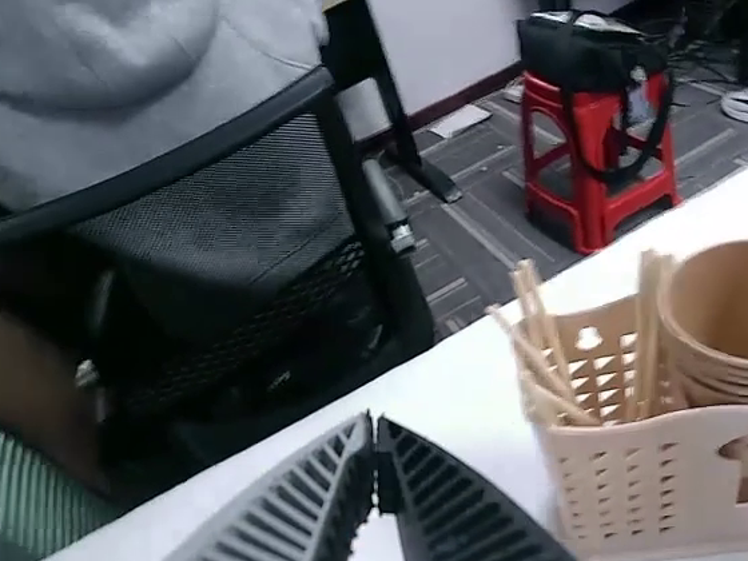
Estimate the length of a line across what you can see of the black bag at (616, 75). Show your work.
True size ≈ 24.9 cm
Opposite edges: (563, 107), (661, 49)
Size in the image = √((661 - 563)² + (107 - 49)²) = 114 px
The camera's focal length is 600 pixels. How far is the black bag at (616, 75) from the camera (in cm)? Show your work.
Distance from the camera = focal length · true size / size in the image = 600 · 24.9 / 114 = 131.1 cm
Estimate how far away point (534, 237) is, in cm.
167.3
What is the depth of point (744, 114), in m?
1.829
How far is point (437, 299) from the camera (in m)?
1.607
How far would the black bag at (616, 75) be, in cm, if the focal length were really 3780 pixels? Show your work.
Distance from the camera = focal length · true size / size in the image = 3780 · 24.9 / 114 = 825.6 cm
